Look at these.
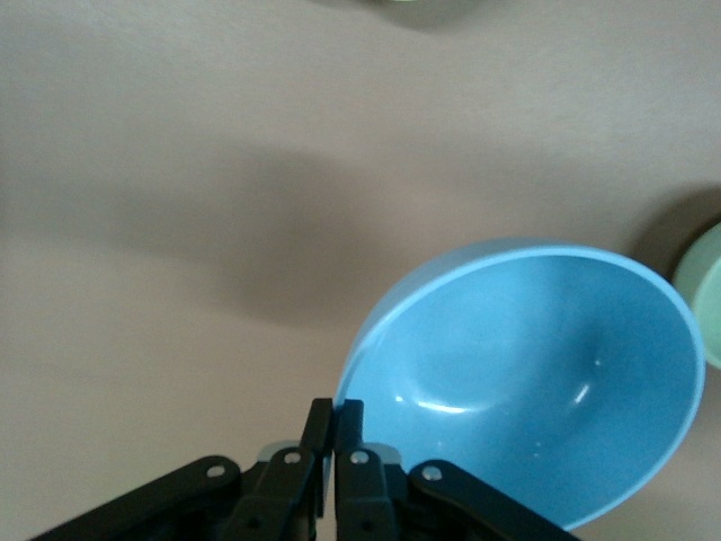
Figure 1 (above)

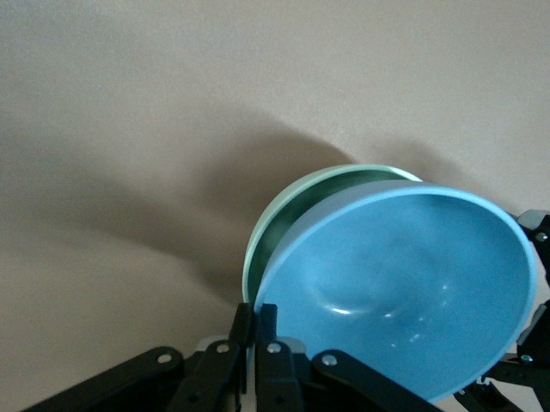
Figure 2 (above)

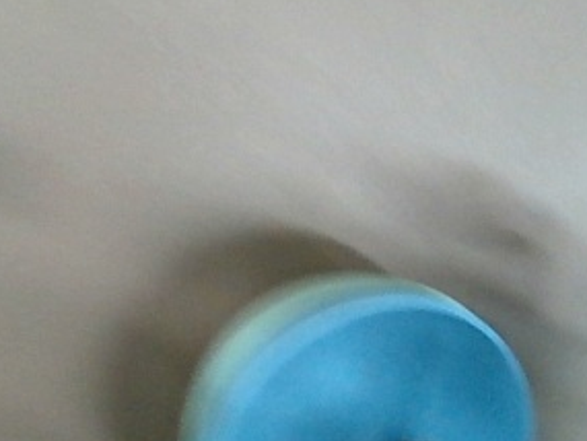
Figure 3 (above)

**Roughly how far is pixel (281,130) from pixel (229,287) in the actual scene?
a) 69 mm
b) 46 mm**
a)

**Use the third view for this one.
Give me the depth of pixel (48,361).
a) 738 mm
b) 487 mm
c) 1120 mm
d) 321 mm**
d)

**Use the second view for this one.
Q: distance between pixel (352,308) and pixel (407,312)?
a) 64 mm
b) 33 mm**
b)

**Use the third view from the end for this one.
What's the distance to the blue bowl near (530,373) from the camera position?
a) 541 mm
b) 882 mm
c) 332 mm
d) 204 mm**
d)

